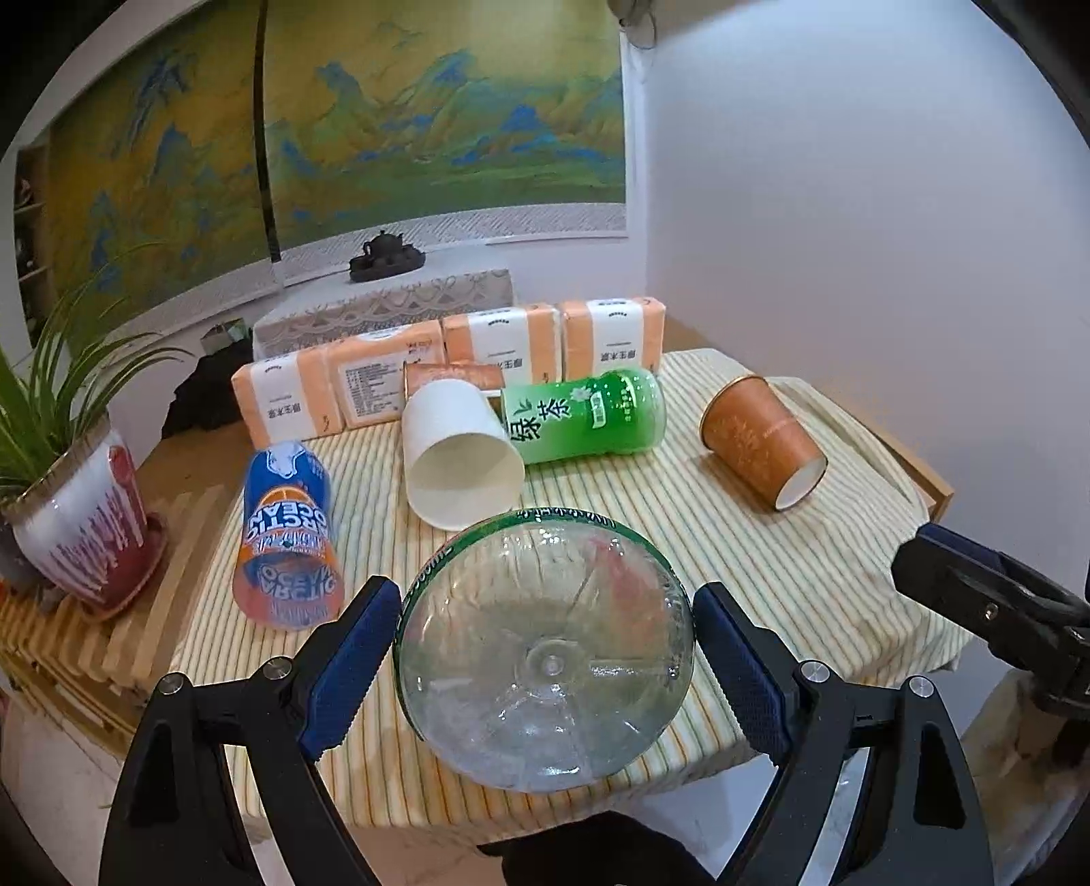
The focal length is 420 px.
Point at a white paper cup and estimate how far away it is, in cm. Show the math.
Position in the image: (461, 453)
Edges: (404, 472), (505, 431)
Size in the image = sqrt((505 - 404)^2 + (472 - 431)^2) = 109 px
Physical size ≈ 6.6 cm
Depth = focal length * physical size / size in the image = 420 * 6.6 / 109 = 25.4 cm
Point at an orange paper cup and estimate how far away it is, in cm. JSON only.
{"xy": [761, 442], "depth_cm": 26.3}
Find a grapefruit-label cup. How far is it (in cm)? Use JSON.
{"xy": [545, 655], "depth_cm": 9.9}
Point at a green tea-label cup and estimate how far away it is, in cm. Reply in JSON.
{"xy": [588, 417], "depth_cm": 29.8}
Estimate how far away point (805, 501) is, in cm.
27.8
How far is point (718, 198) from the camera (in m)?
1.12
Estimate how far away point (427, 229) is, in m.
1.46
